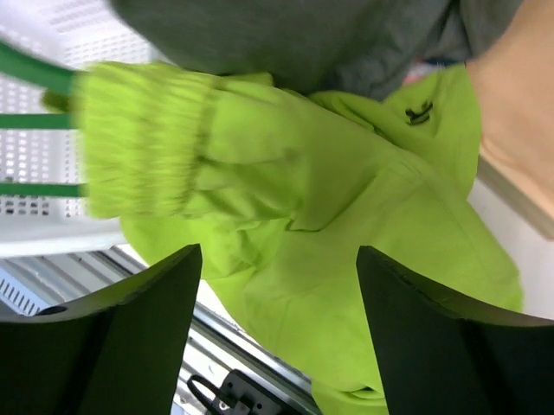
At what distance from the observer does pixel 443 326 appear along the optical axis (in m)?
0.072

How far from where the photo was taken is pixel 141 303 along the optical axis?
0.085 meters

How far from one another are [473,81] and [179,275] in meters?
0.369

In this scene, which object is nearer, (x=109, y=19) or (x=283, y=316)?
(x=283, y=316)

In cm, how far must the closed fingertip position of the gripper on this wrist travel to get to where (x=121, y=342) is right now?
8.3

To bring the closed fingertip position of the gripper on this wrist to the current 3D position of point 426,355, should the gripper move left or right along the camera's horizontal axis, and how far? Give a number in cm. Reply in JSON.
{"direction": "right", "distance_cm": 3.6}

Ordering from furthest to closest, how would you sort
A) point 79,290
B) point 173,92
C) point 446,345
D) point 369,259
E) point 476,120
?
point 79,290
point 476,120
point 173,92
point 369,259
point 446,345

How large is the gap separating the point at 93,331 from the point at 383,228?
0.237 metres

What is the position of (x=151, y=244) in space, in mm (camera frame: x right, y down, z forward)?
(-124, 33, 323)

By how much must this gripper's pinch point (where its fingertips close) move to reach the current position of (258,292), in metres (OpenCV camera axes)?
(-0.020, 0.061, 0.167)

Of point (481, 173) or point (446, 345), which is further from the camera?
point (481, 173)

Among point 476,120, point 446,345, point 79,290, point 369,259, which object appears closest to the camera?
point 446,345

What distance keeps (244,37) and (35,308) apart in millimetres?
456

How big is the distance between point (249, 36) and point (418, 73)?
19.4 centimetres

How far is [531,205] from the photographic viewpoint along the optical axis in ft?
1.053

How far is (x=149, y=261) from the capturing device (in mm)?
323

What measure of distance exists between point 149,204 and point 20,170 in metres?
0.360

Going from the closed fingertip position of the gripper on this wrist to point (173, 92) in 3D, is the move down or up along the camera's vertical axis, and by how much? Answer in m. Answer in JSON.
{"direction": "up", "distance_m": 0.082}

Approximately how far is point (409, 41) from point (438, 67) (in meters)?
0.049

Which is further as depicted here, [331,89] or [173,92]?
[331,89]

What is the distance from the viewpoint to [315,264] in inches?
11.34

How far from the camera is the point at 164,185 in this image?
0.200 meters

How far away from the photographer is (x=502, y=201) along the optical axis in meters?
0.346

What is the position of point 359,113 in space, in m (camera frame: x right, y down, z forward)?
(0.074, -0.090, 0.317)

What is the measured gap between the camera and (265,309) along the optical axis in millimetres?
317

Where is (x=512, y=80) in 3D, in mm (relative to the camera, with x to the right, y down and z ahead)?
(238, -132, 343)

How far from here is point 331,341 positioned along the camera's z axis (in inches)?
11.52
